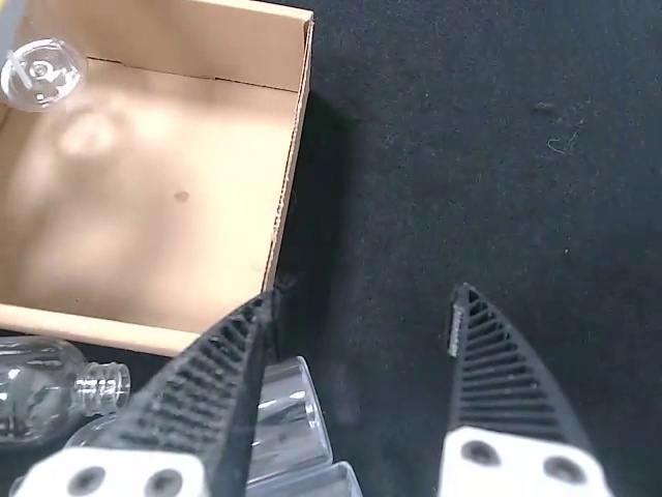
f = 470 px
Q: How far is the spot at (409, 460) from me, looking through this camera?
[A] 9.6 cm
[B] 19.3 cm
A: B
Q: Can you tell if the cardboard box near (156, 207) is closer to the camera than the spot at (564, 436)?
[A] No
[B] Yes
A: A
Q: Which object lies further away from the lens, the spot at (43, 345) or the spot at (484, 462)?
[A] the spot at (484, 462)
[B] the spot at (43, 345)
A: B
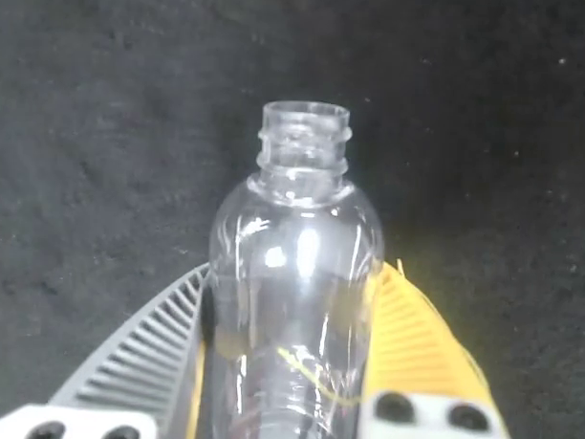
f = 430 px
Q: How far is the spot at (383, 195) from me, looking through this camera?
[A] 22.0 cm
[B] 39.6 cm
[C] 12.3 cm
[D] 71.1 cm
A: C
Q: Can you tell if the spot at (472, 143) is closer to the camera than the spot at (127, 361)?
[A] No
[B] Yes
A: A
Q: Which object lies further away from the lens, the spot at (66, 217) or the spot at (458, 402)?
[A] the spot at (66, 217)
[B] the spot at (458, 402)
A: A
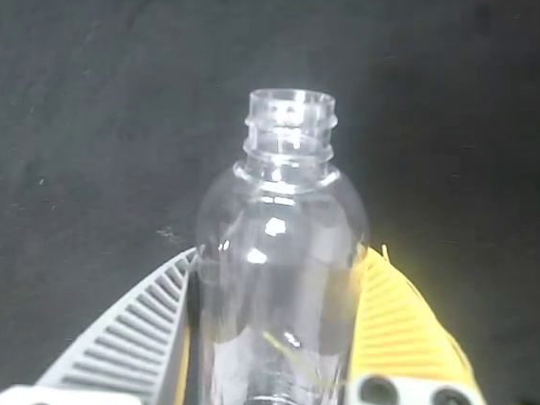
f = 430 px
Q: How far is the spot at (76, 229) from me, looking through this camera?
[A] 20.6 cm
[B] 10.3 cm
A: A
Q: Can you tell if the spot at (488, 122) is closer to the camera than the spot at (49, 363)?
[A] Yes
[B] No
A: A
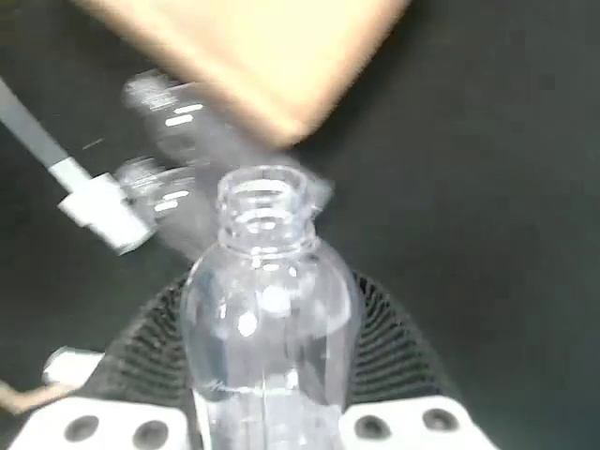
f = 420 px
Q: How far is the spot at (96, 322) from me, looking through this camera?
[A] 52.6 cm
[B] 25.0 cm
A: B
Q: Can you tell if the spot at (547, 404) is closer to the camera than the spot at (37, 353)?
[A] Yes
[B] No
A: B
